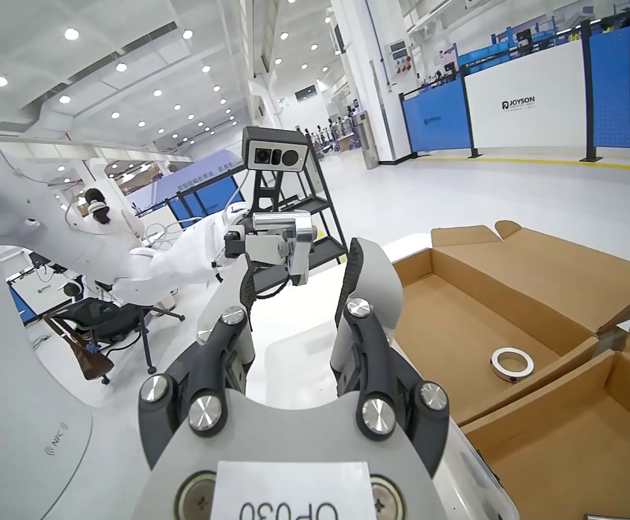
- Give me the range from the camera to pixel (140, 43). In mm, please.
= 3437
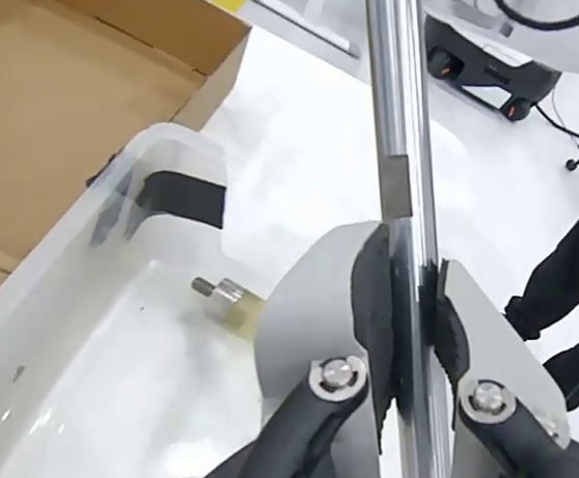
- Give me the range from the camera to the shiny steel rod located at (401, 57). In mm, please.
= 118
